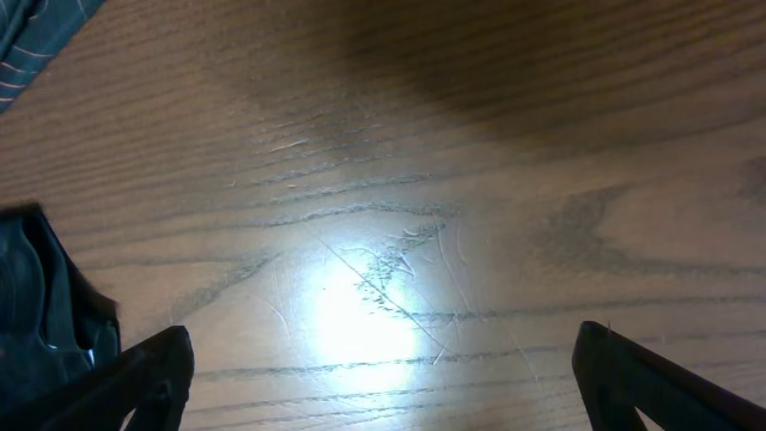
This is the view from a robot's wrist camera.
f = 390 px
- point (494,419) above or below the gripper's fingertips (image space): below
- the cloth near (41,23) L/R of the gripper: left
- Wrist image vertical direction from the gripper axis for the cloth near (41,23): up
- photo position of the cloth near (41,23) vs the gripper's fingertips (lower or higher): higher
